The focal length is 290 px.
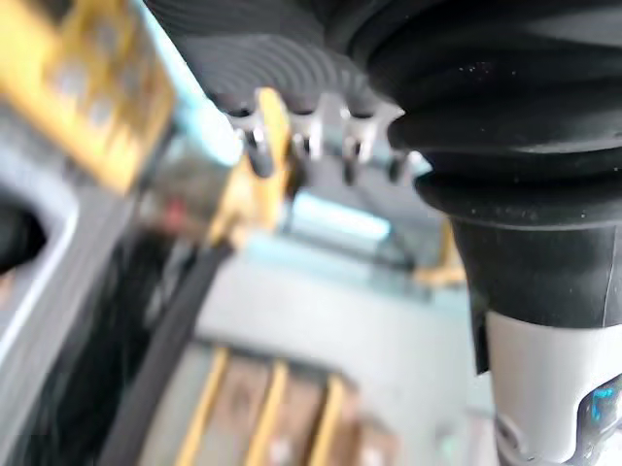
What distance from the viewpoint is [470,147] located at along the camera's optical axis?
0.06m

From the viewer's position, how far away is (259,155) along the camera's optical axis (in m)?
0.16

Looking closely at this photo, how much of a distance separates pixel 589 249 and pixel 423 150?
0.129 ft

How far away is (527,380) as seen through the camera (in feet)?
0.25

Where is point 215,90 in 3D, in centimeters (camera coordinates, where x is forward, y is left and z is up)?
(10.2, 3.6, 5.2)

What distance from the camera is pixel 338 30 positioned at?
0.07 metres

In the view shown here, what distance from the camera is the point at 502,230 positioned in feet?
0.22

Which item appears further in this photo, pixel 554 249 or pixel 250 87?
pixel 250 87

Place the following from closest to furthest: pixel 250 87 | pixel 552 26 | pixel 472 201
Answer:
pixel 552 26 → pixel 472 201 → pixel 250 87

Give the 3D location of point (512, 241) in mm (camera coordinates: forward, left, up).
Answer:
(67, -44, 0)

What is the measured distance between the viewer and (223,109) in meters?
0.11

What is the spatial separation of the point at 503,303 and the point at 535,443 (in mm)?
40

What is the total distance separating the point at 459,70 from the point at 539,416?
85 millimetres

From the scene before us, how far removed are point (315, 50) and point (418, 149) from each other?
0.04m

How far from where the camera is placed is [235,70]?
0.09 meters

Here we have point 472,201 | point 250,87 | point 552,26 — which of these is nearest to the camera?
point 552,26

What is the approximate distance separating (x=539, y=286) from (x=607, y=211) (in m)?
0.02

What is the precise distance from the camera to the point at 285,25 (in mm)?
73

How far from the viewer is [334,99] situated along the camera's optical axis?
0.11 metres

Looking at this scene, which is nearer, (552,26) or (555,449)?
(552,26)

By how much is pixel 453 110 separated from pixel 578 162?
2.4cm

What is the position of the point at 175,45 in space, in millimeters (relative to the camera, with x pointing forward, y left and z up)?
(80, 39, 53)
